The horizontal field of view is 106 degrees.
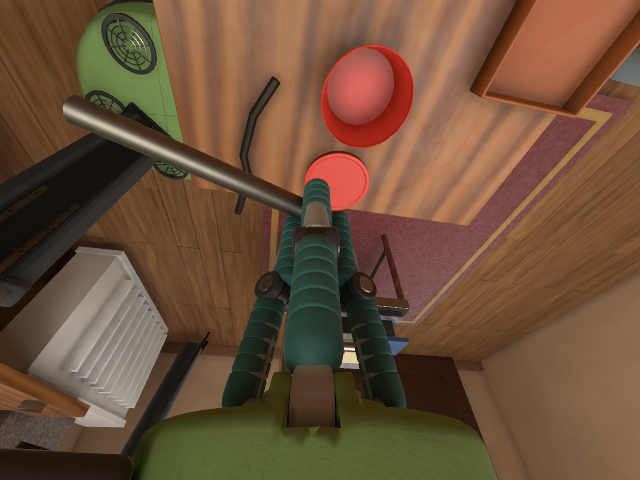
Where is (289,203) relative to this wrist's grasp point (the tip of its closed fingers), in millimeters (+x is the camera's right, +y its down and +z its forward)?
(-14, -9, -8)

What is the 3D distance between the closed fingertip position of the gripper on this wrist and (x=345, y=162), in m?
0.26

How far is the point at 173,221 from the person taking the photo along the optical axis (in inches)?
57.50

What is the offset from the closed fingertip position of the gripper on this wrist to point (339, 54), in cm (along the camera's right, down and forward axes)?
(2.4, -20.2, 14.4)

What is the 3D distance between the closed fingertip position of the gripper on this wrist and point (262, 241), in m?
1.50

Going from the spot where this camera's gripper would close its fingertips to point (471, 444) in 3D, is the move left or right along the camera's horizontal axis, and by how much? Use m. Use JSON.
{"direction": "right", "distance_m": 0.029}

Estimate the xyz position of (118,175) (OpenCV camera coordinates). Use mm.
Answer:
(-551, -176, 661)

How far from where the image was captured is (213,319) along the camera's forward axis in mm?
2314

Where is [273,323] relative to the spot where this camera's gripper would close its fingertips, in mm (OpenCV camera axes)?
(-17, 44, -34)

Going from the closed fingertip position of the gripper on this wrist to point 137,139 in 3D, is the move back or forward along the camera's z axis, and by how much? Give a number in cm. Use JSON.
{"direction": "back", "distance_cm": 3.0}

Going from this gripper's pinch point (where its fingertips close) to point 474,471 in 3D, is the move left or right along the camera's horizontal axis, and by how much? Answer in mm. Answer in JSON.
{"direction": "right", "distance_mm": 27}

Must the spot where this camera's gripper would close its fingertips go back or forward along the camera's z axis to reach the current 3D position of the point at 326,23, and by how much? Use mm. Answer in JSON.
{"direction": "forward", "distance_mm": 126}

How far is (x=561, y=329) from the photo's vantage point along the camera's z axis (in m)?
2.28

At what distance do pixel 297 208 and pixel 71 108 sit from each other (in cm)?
9.8

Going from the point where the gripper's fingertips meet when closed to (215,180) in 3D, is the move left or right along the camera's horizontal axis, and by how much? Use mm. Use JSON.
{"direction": "left", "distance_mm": 48}

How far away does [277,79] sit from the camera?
29.4 cm

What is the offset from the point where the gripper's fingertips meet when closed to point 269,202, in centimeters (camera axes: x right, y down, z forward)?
(-2.4, -0.9, -0.9)

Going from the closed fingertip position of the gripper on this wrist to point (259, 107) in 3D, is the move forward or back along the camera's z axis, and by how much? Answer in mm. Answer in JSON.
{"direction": "forward", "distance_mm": 172}
